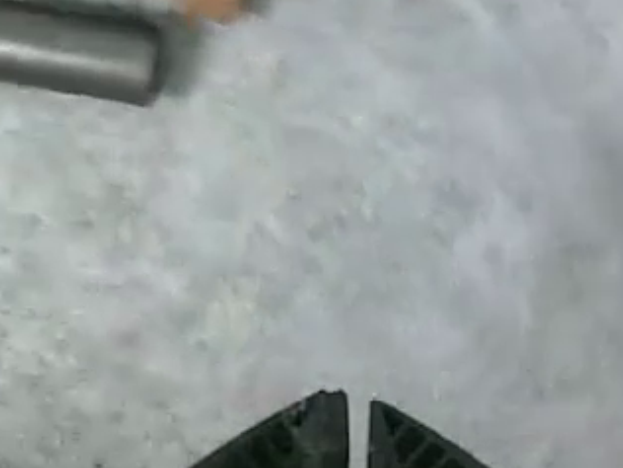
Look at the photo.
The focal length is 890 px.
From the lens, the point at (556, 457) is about 23.1 centimeters away.
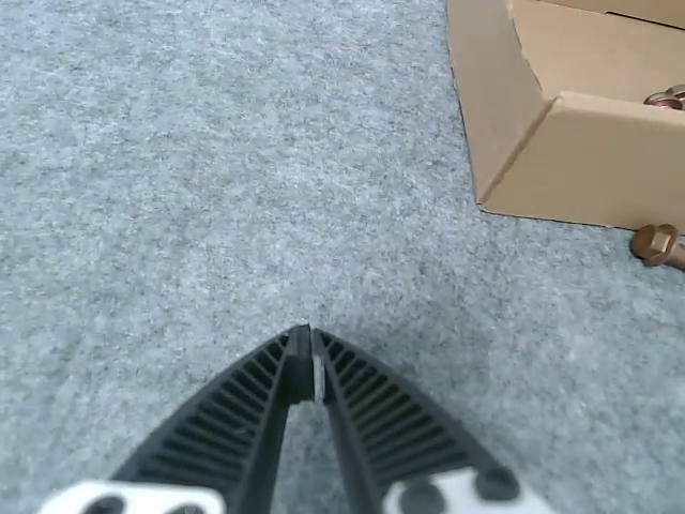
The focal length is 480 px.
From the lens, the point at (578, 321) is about 20.6 centimeters away.
